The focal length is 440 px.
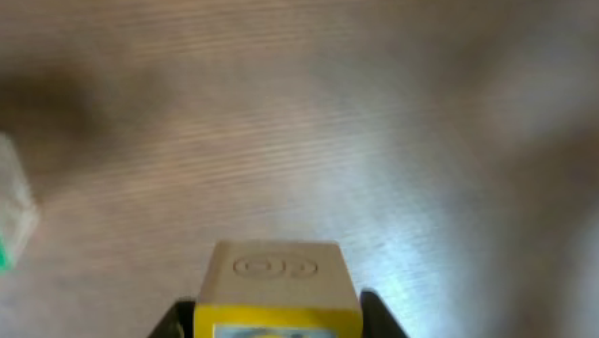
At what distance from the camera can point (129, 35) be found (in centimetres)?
12.7

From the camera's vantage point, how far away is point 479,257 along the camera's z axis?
0.20 meters

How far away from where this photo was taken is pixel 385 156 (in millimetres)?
169

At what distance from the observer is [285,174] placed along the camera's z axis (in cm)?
15.8

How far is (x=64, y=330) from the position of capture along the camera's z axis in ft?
0.50

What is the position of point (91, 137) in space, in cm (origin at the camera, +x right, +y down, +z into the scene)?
(-6.6, -1.0, 13.4)

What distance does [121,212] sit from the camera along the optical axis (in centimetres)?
14.5

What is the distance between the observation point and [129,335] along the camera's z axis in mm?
162

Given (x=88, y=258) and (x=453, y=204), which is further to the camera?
(x=453, y=204)

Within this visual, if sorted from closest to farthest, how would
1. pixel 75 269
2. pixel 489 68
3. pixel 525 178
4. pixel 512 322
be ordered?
pixel 75 269
pixel 489 68
pixel 525 178
pixel 512 322

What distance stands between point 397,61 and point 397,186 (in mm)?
48

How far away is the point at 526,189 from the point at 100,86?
0.569 ft

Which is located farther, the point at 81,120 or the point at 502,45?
the point at 502,45

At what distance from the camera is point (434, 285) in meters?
0.20

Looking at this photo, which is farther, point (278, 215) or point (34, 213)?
point (278, 215)

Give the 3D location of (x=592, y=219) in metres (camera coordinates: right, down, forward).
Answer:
(0.136, 0.023, 0.214)

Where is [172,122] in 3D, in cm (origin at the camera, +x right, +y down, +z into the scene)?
(-4.1, -1.5, 14.0)

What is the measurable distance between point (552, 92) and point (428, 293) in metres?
0.10

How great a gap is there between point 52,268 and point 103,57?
0.07 metres

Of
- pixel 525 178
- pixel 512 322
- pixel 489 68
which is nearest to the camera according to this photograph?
pixel 489 68

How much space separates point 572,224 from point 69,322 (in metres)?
0.22

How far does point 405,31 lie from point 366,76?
2.0cm

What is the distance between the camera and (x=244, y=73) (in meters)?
0.14
